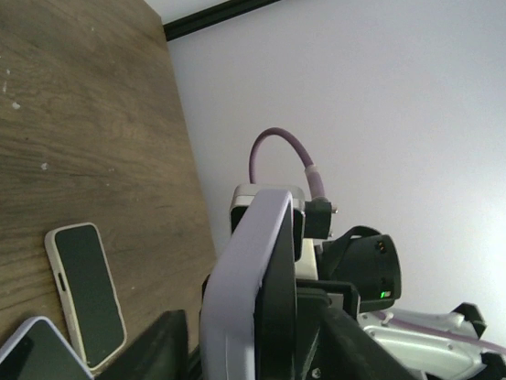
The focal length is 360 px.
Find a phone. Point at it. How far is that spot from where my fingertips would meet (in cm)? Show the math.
Where the fingertips would meet: pixel (253, 329), depth ≈ 9.5 cm
Phone: pixel (75, 250), depth ≈ 38.5 cm
Ahead = object depth - fingertip depth = 38.5 - 9.5 = 29.0 cm
Right of the fingertips ≈ -19.0 cm
Down from the fingertips ≈ 2.1 cm
Straight-line distance = √(ahead² + right² + down²) = √(29.0² + (-19.0)² + 2.1²) = 34.7 cm
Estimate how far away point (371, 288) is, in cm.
29.7
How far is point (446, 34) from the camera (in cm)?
76.3
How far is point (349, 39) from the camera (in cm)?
80.7
